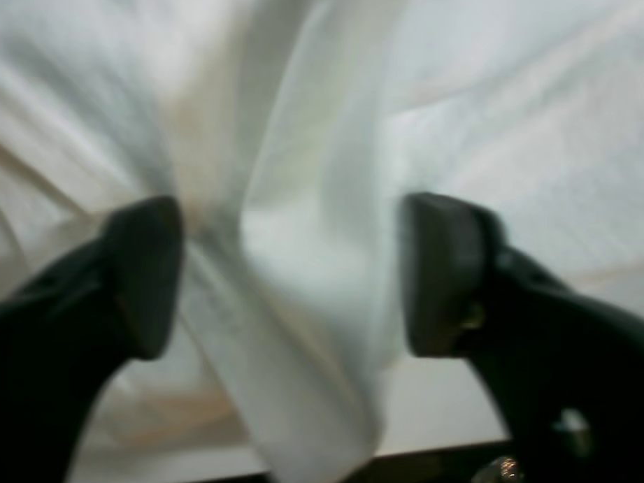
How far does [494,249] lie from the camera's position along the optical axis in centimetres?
7.9

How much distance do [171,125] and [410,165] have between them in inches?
3.15

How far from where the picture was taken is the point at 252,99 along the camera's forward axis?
12.7cm

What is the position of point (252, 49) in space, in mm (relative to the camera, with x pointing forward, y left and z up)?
(122, 23, 62)

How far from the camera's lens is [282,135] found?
12.5 cm

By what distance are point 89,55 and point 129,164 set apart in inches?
1.41

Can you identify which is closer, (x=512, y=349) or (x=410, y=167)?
(x=512, y=349)

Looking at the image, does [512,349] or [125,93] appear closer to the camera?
[512,349]

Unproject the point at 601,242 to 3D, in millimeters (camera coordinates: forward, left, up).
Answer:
(134, -95, 0)

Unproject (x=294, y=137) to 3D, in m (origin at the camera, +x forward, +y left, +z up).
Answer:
(0.124, 0.009, 0.034)

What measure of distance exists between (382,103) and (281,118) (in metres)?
0.03

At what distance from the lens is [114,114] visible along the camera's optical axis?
0.401 ft

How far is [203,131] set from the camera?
126 millimetres

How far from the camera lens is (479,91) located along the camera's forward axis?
0.12m

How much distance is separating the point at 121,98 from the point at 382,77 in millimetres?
85

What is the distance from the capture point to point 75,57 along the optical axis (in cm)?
11.8

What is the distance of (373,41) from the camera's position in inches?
4.68

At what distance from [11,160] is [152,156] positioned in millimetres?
53

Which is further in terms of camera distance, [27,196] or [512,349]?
[27,196]

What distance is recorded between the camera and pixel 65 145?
4.82 inches

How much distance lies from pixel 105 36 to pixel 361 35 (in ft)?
0.27
